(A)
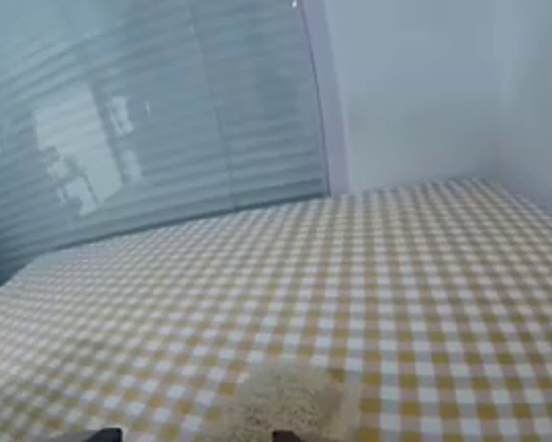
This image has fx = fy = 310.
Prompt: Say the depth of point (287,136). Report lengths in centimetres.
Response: Somewhere near 48.6 cm.

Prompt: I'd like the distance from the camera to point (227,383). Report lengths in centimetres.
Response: 17.3 cm, roughly.

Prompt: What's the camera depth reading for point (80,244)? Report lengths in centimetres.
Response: Estimated at 51.2 cm.

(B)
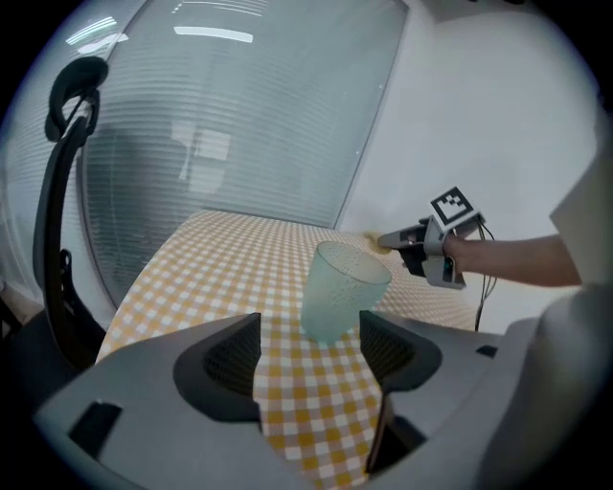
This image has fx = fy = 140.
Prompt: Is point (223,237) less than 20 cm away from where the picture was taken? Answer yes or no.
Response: no

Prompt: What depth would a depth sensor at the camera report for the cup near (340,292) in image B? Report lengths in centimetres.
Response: 10.6 cm or so.

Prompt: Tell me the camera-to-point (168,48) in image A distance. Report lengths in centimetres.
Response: Approximately 42.3 cm.

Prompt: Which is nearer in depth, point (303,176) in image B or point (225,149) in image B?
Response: Point (225,149) in image B, it seems.

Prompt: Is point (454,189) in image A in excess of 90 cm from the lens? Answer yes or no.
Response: no

